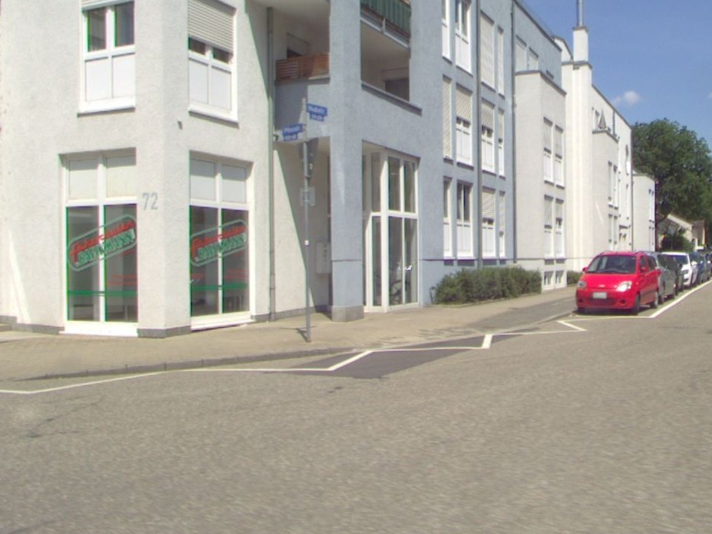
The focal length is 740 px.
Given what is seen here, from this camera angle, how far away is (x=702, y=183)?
208ft

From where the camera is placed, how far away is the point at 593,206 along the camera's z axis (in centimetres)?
3819

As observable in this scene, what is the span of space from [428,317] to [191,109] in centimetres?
666

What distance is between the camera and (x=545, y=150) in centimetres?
2684

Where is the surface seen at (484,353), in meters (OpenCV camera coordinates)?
(2.04, 1.30, 11.44)

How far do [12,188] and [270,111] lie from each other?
5.34m

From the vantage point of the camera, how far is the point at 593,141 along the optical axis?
3814cm

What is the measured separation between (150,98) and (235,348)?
4827 millimetres

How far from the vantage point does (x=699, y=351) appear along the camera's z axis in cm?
1088

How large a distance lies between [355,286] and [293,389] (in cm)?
746

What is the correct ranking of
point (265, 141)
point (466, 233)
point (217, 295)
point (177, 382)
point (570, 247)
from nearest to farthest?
point (177, 382) < point (217, 295) < point (265, 141) < point (466, 233) < point (570, 247)

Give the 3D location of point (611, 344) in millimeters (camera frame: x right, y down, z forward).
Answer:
(4298, 1257, 12027)

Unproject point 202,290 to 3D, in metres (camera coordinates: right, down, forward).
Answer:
(-2.92, 0.43, 14.75)

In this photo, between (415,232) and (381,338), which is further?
(415,232)

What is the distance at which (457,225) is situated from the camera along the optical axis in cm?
2152

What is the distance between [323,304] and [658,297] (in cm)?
888

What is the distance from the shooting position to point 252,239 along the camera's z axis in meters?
16.0

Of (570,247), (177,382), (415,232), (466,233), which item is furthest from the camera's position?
(570,247)

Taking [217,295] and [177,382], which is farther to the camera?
[217,295]

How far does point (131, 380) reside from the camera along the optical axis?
9.94 m

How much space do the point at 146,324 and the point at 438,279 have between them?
28.8 feet

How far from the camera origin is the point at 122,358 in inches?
459

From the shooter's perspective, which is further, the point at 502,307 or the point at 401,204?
the point at 502,307
